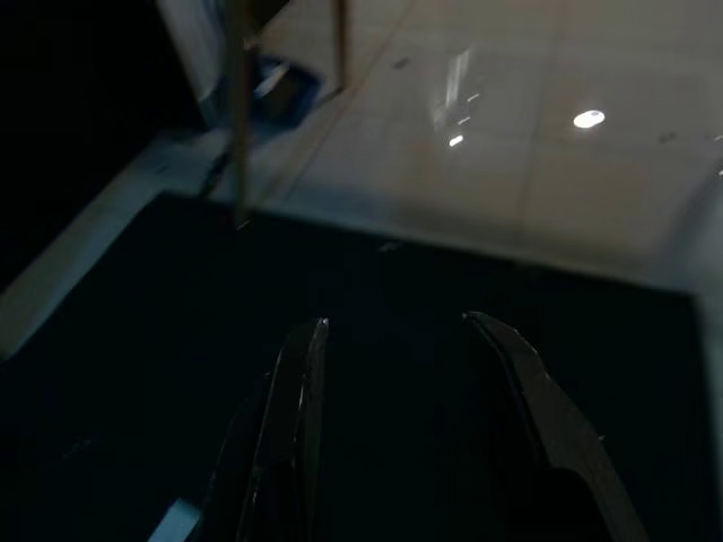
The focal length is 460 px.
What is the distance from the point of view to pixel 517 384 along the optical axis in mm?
83

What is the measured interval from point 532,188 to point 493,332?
1091 millimetres

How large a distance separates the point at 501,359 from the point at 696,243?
3.598ft

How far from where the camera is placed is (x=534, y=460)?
68 mm

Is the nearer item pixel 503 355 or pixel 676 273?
pixel 503 355

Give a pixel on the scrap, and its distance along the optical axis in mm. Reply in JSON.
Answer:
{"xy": [180, 521], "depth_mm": 725}

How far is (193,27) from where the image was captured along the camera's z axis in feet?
3.930

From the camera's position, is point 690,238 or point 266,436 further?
point 690,238

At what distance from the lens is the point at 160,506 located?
2.440 ft

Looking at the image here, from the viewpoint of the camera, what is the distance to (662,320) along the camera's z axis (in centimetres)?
85.7

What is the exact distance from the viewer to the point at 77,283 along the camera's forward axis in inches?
40.46

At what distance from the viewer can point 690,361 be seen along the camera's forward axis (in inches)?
31.85

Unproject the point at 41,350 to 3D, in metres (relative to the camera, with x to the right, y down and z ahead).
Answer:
(-0.650, 0.176, 0.935)

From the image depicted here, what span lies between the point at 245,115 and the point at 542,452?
0.935m

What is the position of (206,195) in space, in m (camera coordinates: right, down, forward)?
(-0.395, -0.174, 1.175)

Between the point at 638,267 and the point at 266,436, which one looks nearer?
the point at 266,436

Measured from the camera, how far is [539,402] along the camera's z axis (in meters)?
0.075

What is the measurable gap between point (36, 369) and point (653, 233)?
50.89 inches
